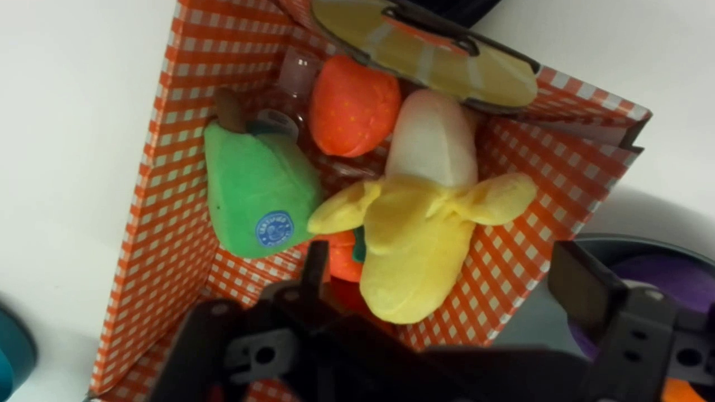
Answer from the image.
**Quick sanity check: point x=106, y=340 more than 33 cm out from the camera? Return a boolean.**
False

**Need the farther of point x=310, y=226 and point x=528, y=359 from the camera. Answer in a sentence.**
That would be point x=310, y=226.

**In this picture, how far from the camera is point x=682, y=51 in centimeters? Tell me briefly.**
Looks like 22.8 cm.

